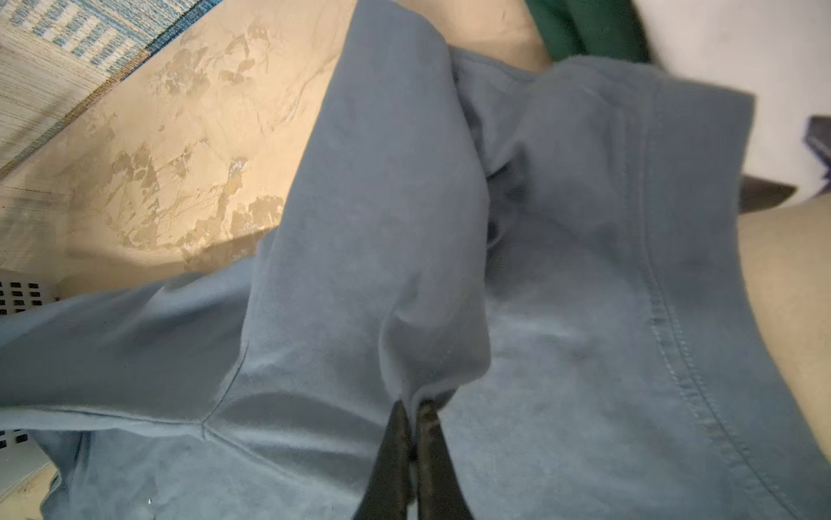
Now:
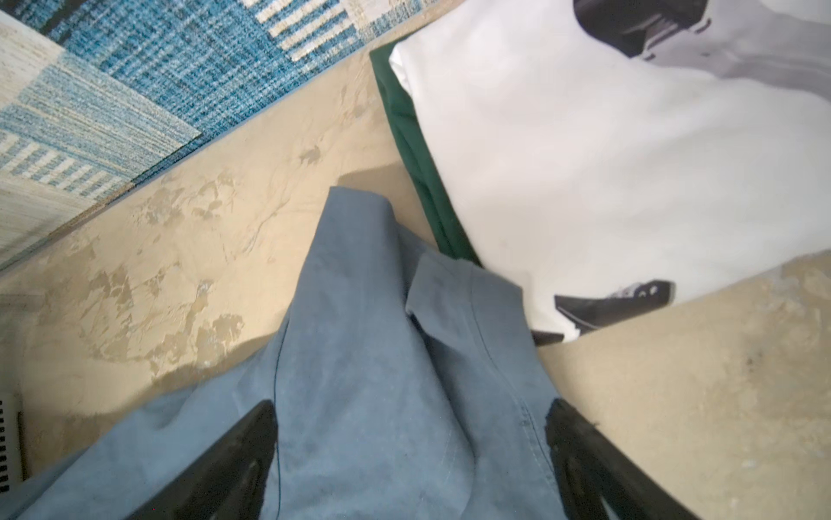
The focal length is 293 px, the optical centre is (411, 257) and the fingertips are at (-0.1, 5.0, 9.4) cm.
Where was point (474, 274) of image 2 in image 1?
[664, 82]
